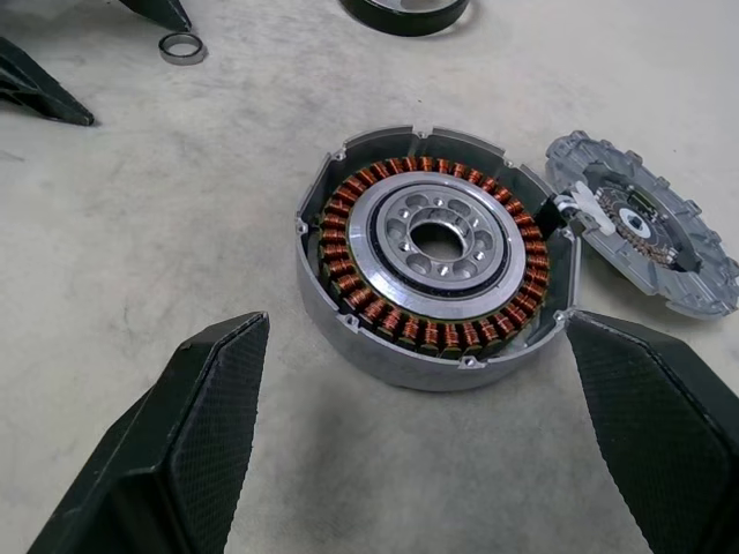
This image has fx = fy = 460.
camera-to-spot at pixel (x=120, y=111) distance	17.3 centimeters
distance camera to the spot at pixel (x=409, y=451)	12.5 centimeters
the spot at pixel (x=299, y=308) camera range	14.4 centimeters
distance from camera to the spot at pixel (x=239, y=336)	8.3 centimeters
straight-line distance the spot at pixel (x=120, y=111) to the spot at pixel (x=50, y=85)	2.3 centimeters
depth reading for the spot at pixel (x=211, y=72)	19.3 centimeters
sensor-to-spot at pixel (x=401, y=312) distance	12.6 centimeters
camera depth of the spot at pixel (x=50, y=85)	15.9 centimeters
